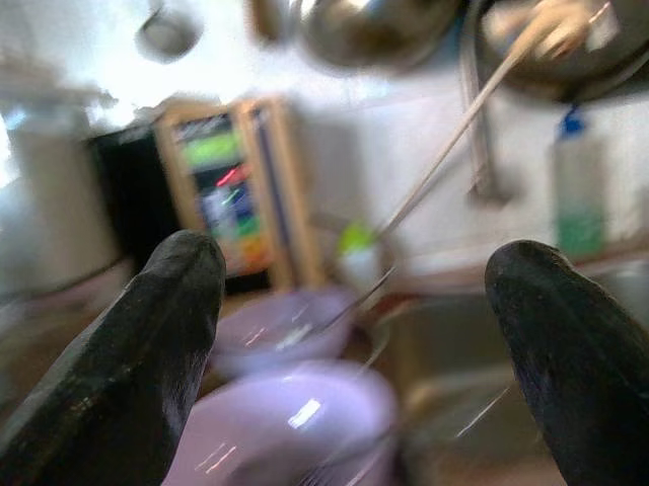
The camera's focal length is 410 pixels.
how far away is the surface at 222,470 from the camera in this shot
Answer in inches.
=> 10.9
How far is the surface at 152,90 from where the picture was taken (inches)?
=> 24.7
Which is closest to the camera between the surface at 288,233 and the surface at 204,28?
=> surface at 288,233
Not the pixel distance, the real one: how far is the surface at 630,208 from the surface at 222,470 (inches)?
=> 26.6
